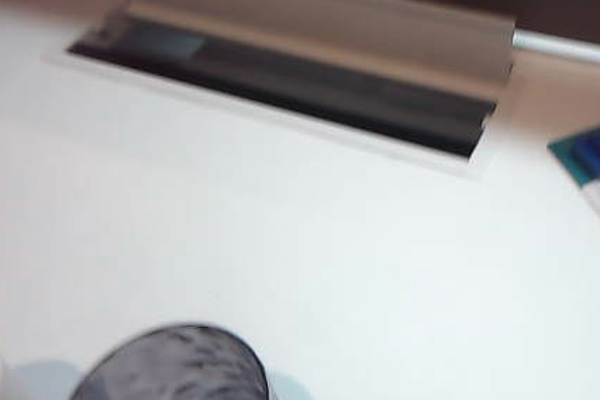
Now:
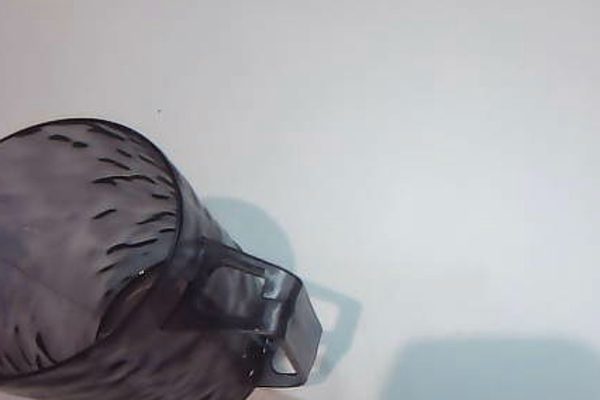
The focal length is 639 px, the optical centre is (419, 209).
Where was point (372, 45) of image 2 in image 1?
[390, 251]
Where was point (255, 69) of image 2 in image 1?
[296, 265]
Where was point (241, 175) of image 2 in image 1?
[281, 353]
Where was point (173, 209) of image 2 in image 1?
[243, 387]
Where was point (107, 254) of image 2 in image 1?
out of view
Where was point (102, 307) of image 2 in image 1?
out of view
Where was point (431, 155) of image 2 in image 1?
[434, 344]
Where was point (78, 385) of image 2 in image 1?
out of view
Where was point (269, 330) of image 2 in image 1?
out of view
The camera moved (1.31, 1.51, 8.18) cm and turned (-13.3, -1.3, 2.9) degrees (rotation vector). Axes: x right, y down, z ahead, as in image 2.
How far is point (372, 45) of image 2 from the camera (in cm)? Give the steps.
In image 1: (390, 251)
Lens distortion: small
Without the rotation = (390, 251) rotated by (13.3, 1.3, -2.9) degrees = (403, 103)
Disparity in y = 103 - 45 = 58 px
Pixels from centre = 103 - 209 = -106 px
Depth = (focal length · move down - pixels from centre · move ahead) / disparity = (639 · 1.51 - (-106) · 8.18) / 58 = (964.89 - (-867.08)) / 58 = 1831.97 / 58 = 31.6 cm
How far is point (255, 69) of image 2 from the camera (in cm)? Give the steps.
In image 1: (296, 265)
Lens distortion: small
Without the rotation = (296, 265) rotated by (13.3, 1.3, -2.9) degrees = (310, 122)
Disparity in x = 310 - 255 = 55 px
Pixels from centre = 310 - 419 = -109 px
Depth = (focal length · move right - pixels from centre · move ahead) / disparity = (639 · 1.31 - (-109) · 8.18) / 55 = (837.09 - (-891.62)) / 55 = 1728.71 / 55 = 31.4 cm
